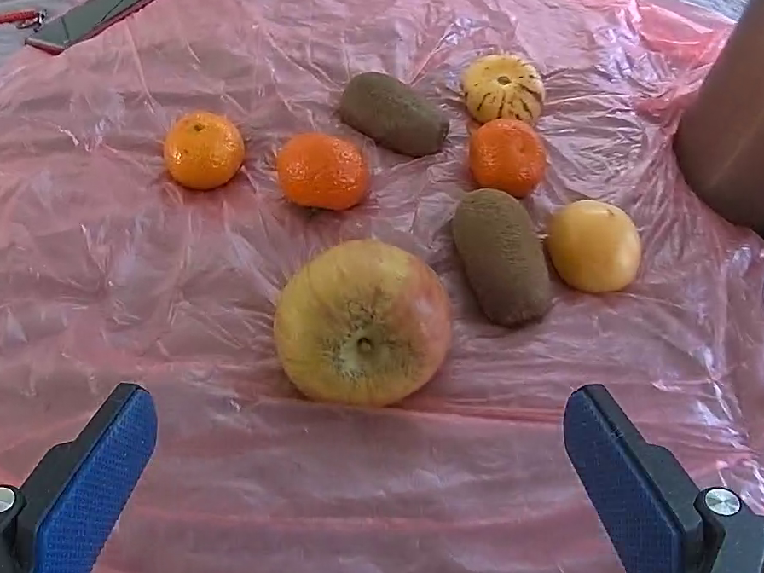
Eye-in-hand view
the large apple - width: 6.9 centimetres
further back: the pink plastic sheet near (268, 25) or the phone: The phone
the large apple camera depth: 18.7 centimetres
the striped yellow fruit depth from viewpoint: 31.7 centimetres
